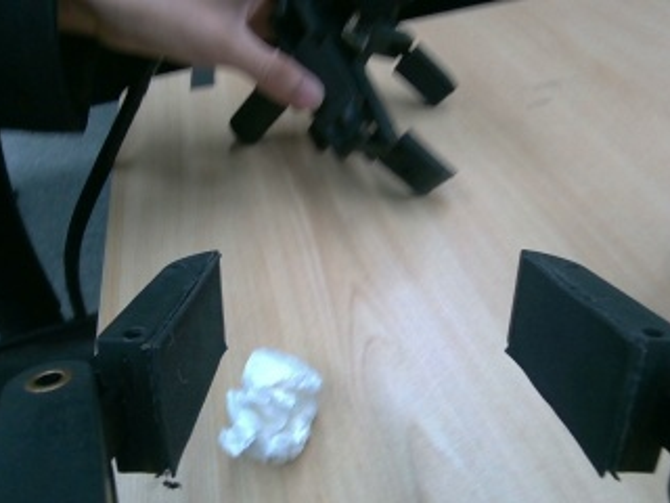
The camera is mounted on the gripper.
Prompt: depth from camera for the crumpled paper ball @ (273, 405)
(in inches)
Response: 6.6 inches

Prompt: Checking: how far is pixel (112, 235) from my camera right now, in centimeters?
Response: 27.1 centimeters

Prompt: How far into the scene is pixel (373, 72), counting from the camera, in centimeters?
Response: 36.6 centimeters

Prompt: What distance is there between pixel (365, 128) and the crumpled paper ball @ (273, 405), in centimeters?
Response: 13.4 centimeters

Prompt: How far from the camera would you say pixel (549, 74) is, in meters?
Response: 0.339 meters

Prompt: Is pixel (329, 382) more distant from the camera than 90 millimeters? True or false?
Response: true

